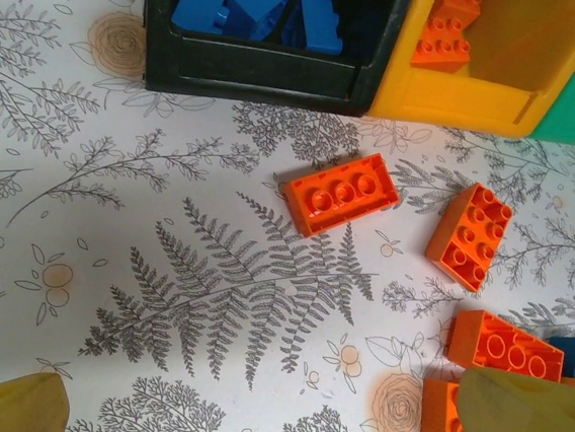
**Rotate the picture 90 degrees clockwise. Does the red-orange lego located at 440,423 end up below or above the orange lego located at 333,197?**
Below.

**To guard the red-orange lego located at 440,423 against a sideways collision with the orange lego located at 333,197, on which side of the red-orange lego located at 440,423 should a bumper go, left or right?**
Left.

